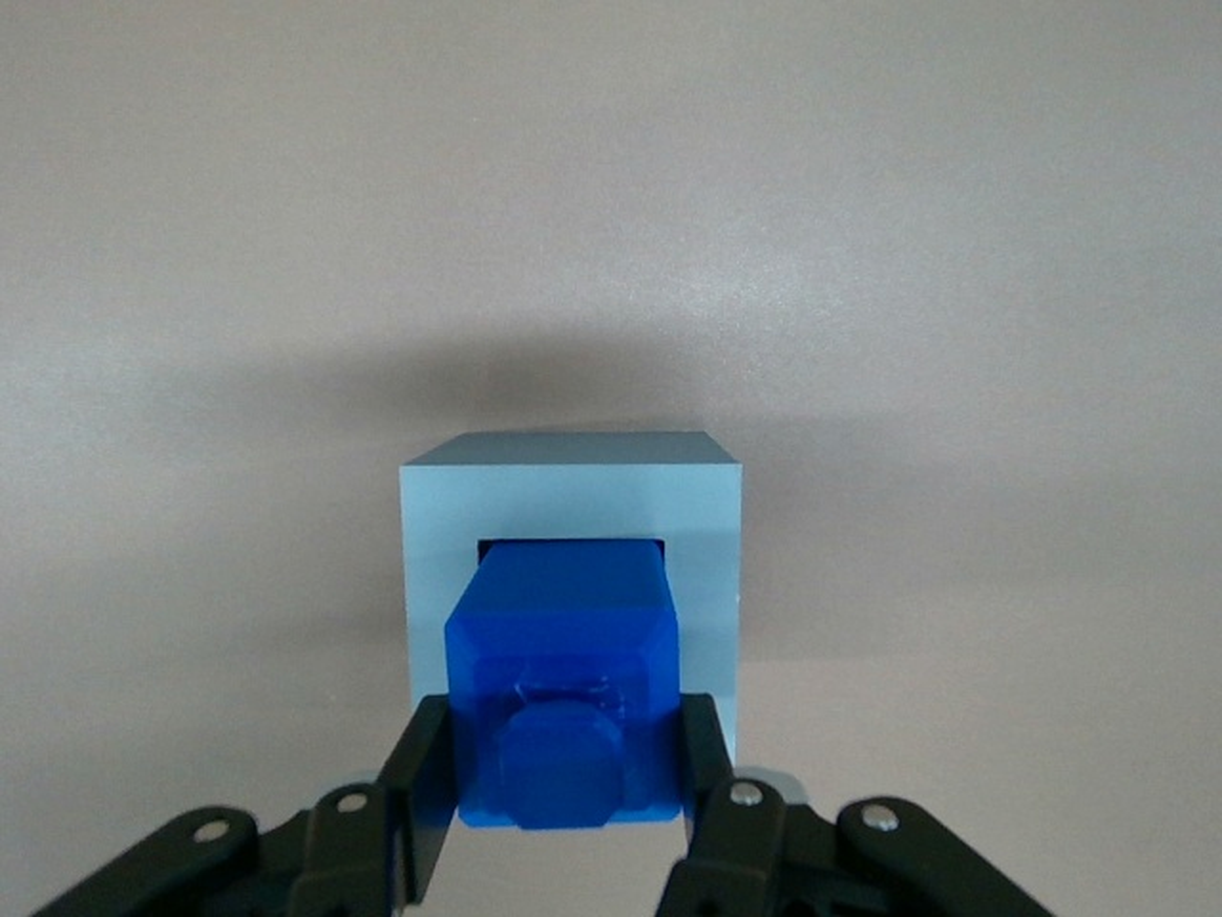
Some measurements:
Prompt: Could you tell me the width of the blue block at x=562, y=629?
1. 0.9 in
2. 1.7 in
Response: 2

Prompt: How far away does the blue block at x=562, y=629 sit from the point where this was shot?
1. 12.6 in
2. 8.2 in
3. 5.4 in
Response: 3

